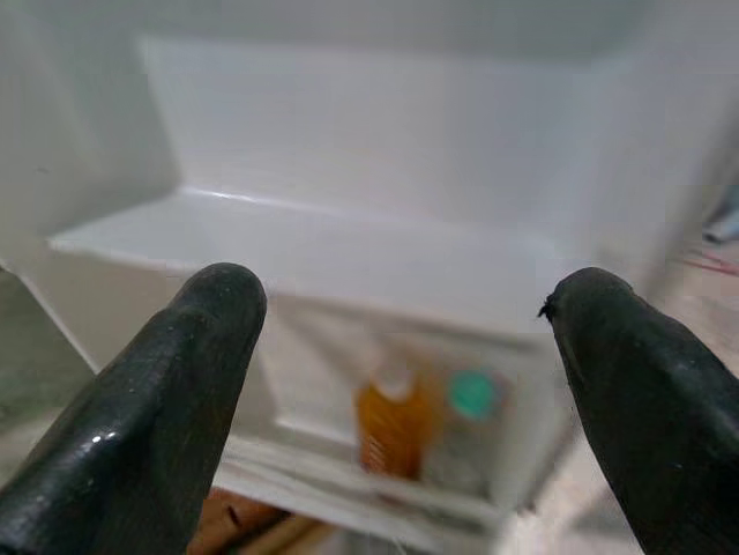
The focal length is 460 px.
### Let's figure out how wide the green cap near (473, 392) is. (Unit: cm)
It measures about 3.6 centimetres.

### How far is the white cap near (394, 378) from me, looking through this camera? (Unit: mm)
Looks like 340 millimetres.

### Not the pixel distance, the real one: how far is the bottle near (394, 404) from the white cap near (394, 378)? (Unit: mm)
I get 19 millimetres.

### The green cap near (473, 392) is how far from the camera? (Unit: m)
The camera is 0.315 metres from the green cap near (473, 392).

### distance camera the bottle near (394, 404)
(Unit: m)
0.341 metres.

